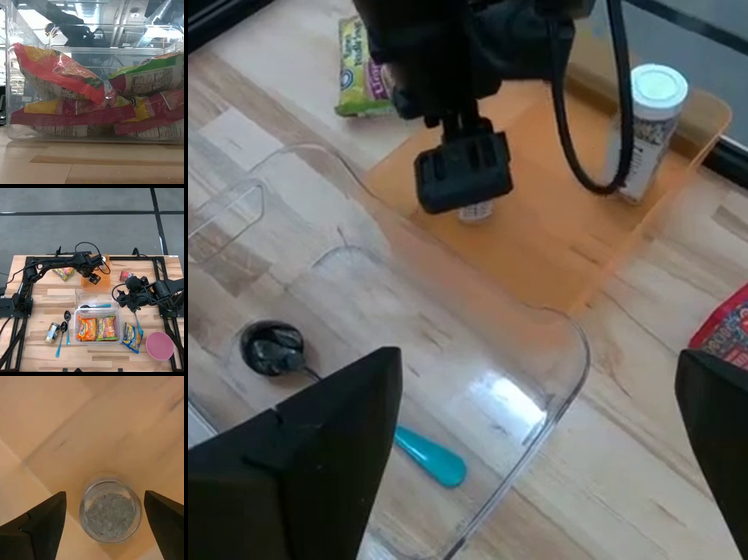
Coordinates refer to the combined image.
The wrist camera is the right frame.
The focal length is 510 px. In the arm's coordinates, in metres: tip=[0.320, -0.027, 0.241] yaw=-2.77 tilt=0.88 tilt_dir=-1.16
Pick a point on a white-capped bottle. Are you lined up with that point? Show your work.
White-capped bottle: pixel (649, 128)
Where the gripper would land if lowered straight down: (528, 505)
Gap right in the image ~ 0.095 m
Gap up in the image ~ 0.243 m
Image right, in the arm's axes = (cos(yaw), sin(yaw)) = (cos(-2.77), sin(-2.77)) = (-0.932, -0.363)
Image up, in the arm's axes = (-sin(yaw), cos(yaw)) = (0.363, -0.932)
Move = gap right * image right + gap up * image up = 0.095 * (-0.932, -0.363) + 0.243 * (0.363, -0.932) = (0.000, -0.261) m
Target = tip + move = (0.320, -0.027) + (0.000, -0.261) = (0.320, -0.288) m
Length of the move = sqrt(0.000**2 + (-0.261)**2) = 0.261 m
Lined up (within 0.02 m)? 0.261 >= 0.02, so no
